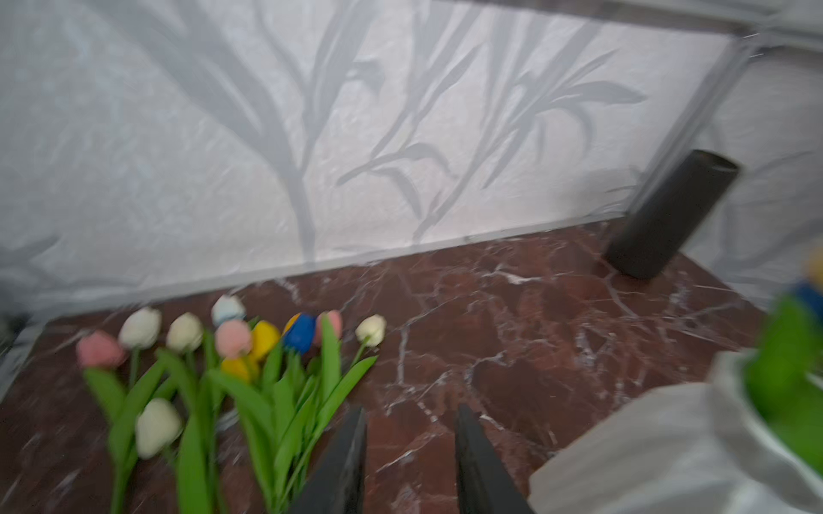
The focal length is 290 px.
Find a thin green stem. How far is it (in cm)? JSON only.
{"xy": [135, 350], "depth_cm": 35.3}
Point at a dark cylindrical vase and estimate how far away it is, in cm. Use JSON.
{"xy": [667, 218], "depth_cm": 48.7}
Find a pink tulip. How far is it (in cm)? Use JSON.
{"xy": [98, 348], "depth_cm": 33.1}
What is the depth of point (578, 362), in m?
0.418
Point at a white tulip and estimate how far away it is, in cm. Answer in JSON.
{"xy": [158, 427], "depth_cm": 28.5}
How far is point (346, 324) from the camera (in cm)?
42.2
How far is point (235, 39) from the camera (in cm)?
30.6
